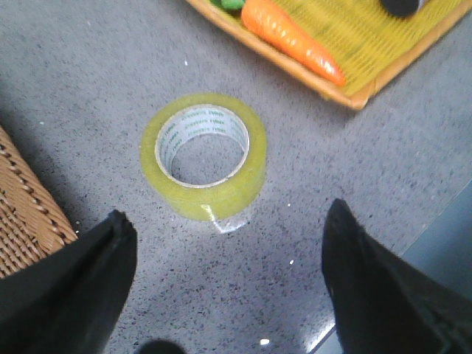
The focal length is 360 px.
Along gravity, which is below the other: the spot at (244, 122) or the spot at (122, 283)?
the spot at (244, 122)

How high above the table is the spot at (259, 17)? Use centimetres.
3.9 cm

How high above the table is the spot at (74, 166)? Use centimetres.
0.0 cm

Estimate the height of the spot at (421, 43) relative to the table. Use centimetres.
6.4 cm

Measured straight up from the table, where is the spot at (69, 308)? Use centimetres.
23.9 cm

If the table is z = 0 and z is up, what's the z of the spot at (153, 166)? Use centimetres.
4.7 cm

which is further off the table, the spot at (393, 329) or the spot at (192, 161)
the spot at (393, 329)

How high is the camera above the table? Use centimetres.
31.7 cm

